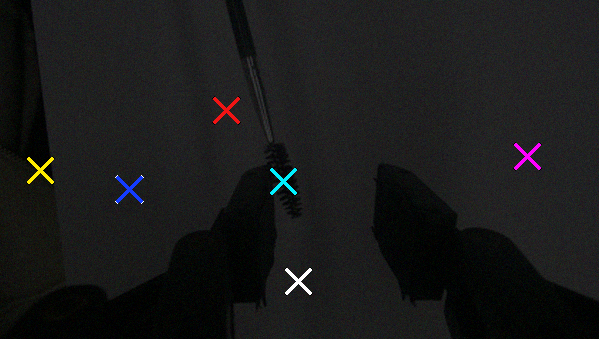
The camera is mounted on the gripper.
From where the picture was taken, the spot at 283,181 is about 4.8 inches away.
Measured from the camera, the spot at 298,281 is 7.0 inches away.
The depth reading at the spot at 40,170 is 9.0 inches.
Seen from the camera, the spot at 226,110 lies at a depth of 6.5 inches.
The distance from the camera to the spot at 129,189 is 6.5 inches.
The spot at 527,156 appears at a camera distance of 7.2 inches.
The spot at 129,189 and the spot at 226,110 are 2.7 inches apart.
